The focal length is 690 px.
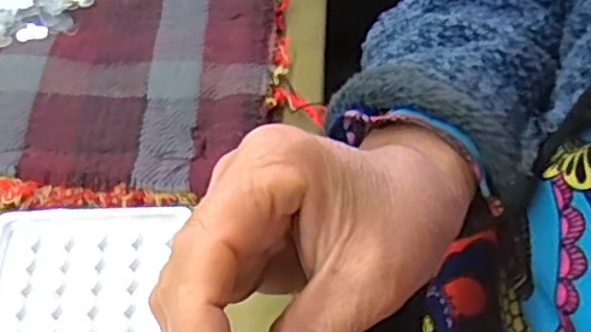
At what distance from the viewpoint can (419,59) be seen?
295 millimetres

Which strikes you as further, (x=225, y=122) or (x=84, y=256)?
(x=225, y=122)

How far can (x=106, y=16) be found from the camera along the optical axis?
1.360ft

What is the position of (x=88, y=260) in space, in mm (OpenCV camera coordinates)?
(-95, 43, 309)

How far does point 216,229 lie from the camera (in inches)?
7.58

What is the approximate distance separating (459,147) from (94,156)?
180mm

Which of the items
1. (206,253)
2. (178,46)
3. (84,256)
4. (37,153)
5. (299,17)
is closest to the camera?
(206,253)

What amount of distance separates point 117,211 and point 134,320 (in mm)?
56

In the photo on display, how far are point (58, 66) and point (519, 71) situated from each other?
24.3 centimetres

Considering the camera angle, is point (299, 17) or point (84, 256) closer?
point (84, 256)

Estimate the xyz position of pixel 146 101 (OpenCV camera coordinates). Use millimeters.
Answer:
(-81, -35, 368)

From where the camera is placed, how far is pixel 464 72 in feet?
0.95

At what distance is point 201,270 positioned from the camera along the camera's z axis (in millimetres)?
188

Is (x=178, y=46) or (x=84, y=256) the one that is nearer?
(x=84, y=256)

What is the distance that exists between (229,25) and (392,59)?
12.7 cm

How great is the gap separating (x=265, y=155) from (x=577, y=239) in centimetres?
13.2

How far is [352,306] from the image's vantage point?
217 millimetres

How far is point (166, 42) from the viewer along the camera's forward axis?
39.8cm

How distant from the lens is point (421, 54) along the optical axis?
11.78 inches

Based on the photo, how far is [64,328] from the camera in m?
0.29

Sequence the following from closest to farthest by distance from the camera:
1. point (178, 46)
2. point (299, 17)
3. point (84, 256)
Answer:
point (84, 256), point (178, 46), point (299, 17)

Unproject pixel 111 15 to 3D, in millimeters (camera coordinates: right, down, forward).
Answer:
(-114, -93, 414)

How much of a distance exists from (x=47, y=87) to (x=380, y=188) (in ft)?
0.73
